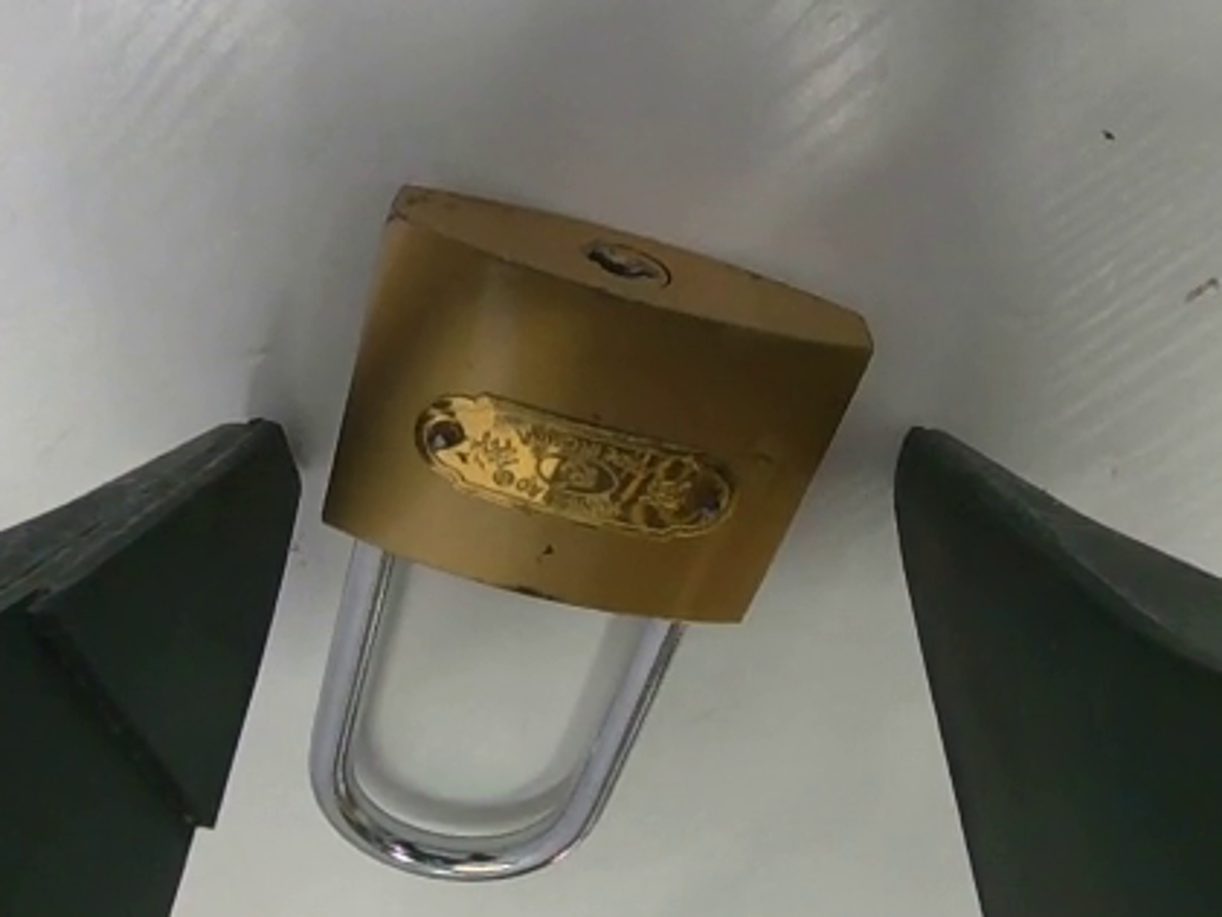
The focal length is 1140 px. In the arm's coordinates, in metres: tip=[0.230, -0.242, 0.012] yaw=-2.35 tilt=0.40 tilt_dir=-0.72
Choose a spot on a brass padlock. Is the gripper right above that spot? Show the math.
Brass padlock: at (590, 422)
Where the gripper would land: (590, 442)
Gap right in the image ≈ 0.001 m
Gap up in the image ≈ 0.013 m
Image right, in the arm's axes = (cos(yaw), sin(yaw)) = (cos(-2.35), sin(-2.35)) = (-0.703, -0.711)
Image up, in the arm's axes = (-sin(yaw), cos(yaw)) = (0.711, -0.703)
Move = gap right · image right + gap up · image up = 0.001 · (-0.703, -0.711) + 0.013 · (0.711, -0.703) = (0.009, -0.010) m
Target = tip + move = (0.230, -0.242) + (0.009, -0.010) = (0.239, -0.252) m
Distance to move = √(0.009² + (-0.010)²) = 0.013 m
Lined up (within 0.02 m)? 0.013 < 0.02, so yes
